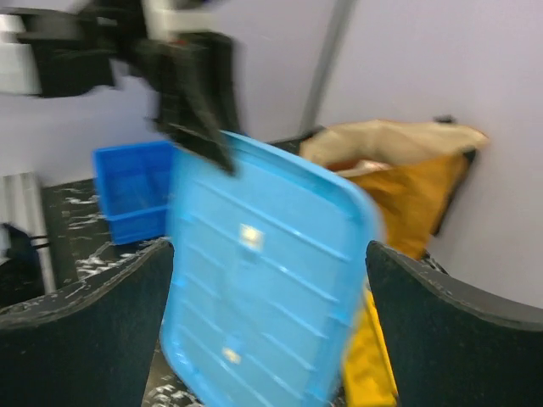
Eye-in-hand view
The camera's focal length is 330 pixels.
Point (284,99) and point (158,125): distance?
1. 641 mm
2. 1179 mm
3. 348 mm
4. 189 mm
1

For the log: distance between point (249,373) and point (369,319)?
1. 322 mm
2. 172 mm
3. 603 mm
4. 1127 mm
1

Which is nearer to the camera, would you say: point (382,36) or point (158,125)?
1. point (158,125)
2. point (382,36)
1

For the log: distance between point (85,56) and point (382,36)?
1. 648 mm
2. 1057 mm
1

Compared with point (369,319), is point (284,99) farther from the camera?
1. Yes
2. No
1

